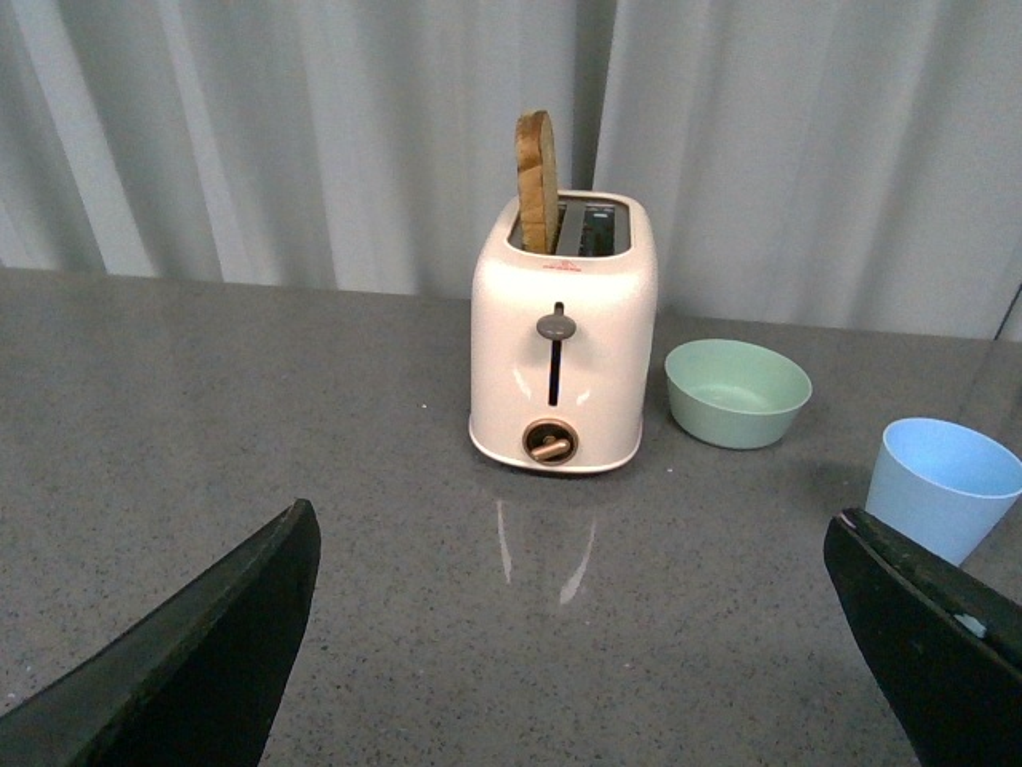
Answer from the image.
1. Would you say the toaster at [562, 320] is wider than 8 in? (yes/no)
no
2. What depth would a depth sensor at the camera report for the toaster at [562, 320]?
15.4 in
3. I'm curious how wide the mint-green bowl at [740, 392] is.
4.4 in
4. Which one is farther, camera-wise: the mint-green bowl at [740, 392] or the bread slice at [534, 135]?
the mint-green bowl
